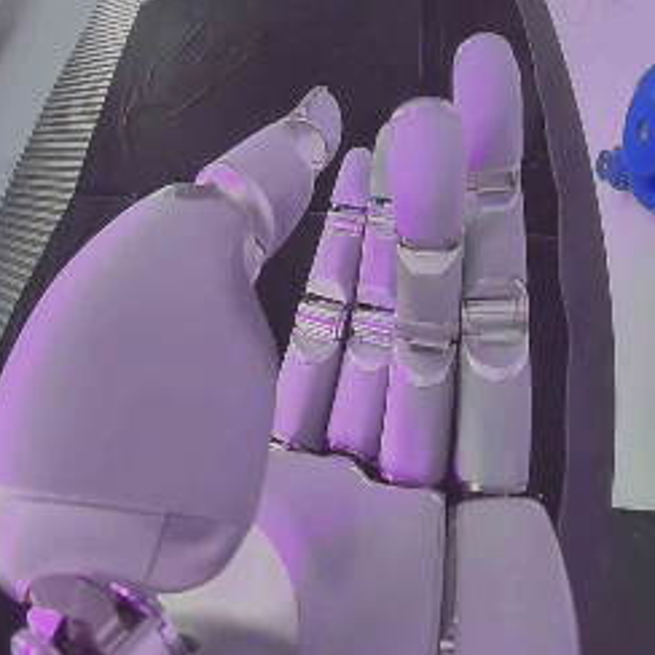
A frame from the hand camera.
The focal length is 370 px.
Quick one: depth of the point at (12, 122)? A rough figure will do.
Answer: roughly 107 centimetres
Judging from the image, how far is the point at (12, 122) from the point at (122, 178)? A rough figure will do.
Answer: roughly 86 centimetres
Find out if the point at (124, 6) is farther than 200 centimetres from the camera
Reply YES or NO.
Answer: NO
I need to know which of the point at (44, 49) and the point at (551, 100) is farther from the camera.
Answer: the point at (44, 49)
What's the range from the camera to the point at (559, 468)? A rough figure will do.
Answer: roughly 57 centimetres
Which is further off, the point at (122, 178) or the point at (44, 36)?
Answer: the point at (44, 36)
